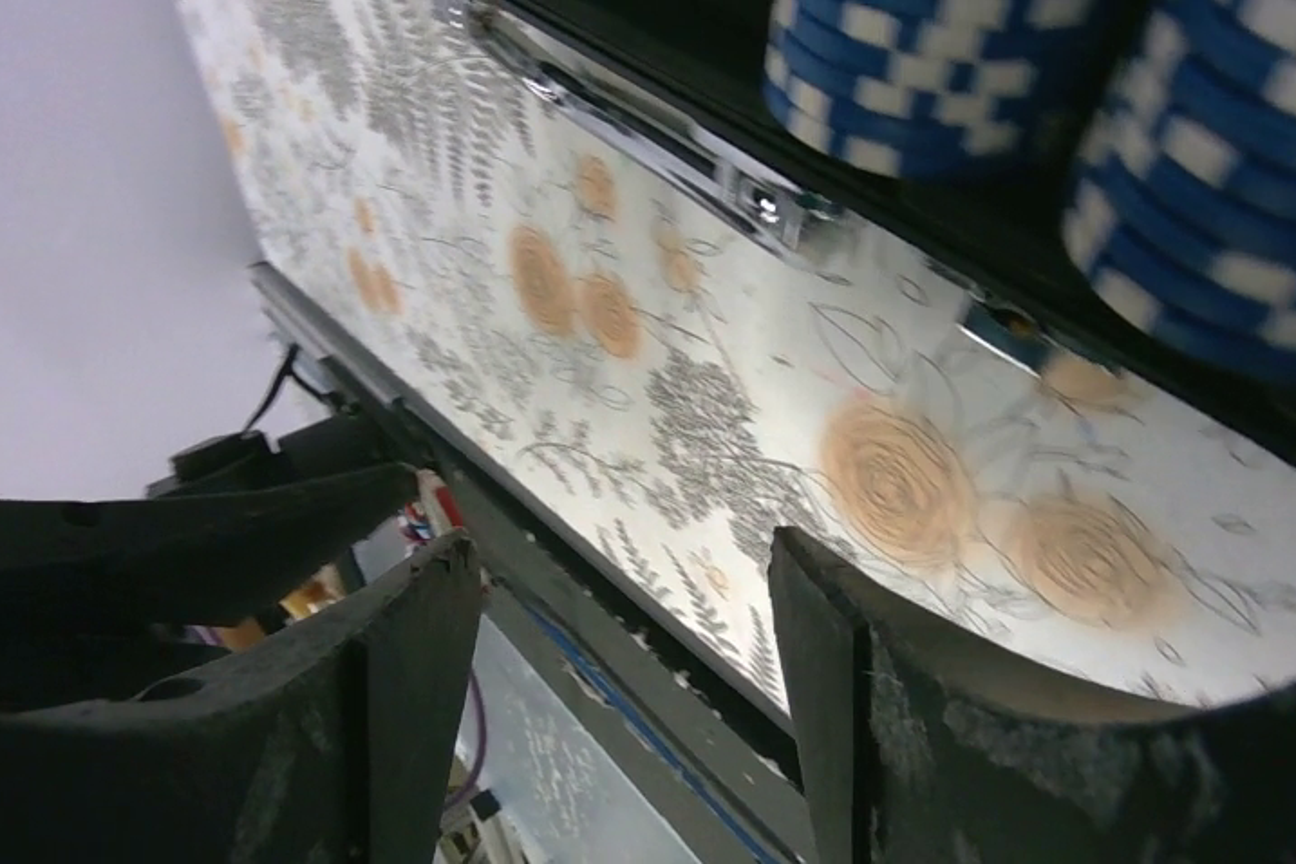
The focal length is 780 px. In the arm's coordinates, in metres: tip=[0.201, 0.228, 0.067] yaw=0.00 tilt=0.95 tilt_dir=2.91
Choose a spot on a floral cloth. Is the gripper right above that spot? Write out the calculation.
Floral cloth: pixel (714, 394)
Spot straight below the gripper: (845, 415)
Error right in the image ≈ -0.043 m
Error up in the image ≈ -0.019 m (measured parallel to the ground, though from here the point appears above the landing spot)
Image right, in the arm's axes = (cos(yaw), sin(yaw)) = (cos(0.00), sin(0.00)) = (1.000, 0.000)
Image up, in the arm's axes = (-sin(yaw), cos(yaw)) = (0.000, 1.000)
Move = error right × image right + error up × image up = -0.043 × (1.000, 0.000) + (-0.019) × (0.000, 1.000) = (-0.043, -0.019) m
New position = tip + move = (0.201, 0.228) + (-0.043, -0.019) = (0.158, 0.209) m
Length of the move = √((-0.043)² + (-0.019)²) = 0.047 m
Lined up (within 0.02 m)? 0.047 ≥ 0.02, so no
